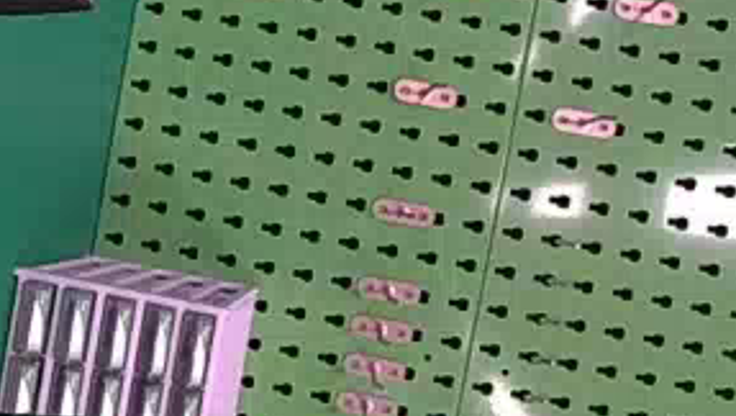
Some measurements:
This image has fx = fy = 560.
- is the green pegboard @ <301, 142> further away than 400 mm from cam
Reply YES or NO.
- YES
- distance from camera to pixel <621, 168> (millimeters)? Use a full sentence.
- Measured from the camera, pixel <621, 168> is 694 mm away.
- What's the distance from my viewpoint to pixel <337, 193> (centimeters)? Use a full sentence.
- The camera sees pixel <337, 193> at a depth of 70.0 cm.
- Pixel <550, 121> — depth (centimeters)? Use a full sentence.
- Along the camera's viewing axis, pixel <550, 121> is 69.5 cm out.
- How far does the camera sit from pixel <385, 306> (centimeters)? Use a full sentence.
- In camera coordinates, pixel <385, 306> has a depth of 70.1 cm.
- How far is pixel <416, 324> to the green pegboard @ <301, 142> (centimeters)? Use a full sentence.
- The segment joining pixel <416, 324> and the green pegboard @ <301, 142> has a length of 27.2 cm.
